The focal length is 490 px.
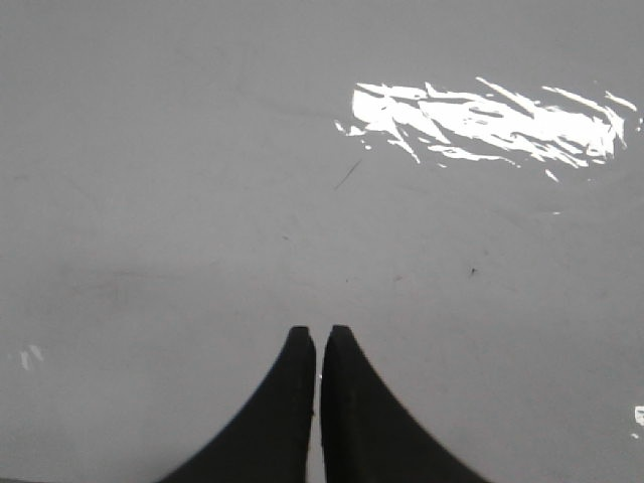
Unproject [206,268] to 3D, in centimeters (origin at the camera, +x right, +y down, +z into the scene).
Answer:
(-4.6, 1.8, 19.6)

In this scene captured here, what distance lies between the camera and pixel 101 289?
0.191m

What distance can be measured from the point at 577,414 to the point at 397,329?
77mm

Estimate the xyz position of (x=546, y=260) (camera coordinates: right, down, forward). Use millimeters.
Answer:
(94, 16, 208)

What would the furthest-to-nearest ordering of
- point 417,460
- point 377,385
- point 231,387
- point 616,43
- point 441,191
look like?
point 616,43, point 441,191, point 231,387, point 377,385, point 417,460

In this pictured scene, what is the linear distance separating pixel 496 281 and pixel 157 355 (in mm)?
137

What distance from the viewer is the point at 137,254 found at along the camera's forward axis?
0.195m

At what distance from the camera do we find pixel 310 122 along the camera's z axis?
0.211 meters

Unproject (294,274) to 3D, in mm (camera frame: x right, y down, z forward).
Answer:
(-11, 21, 199)

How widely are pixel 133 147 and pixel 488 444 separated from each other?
0.597ft

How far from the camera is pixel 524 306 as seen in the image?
8.02 inches

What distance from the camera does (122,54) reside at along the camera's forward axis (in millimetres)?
208

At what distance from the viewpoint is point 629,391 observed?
200 millimetres

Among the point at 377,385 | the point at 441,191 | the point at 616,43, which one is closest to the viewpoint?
the point at 377,385

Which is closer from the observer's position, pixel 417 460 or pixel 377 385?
pixel 417 460

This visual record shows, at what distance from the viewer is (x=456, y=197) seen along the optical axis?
210mm

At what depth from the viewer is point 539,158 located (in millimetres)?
218

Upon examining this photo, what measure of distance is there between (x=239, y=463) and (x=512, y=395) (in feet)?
0.530

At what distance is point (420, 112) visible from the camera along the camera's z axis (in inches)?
8.53

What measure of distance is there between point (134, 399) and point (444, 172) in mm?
152

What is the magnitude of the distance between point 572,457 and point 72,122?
23.6 cm

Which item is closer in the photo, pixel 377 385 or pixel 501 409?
pixel 377 385
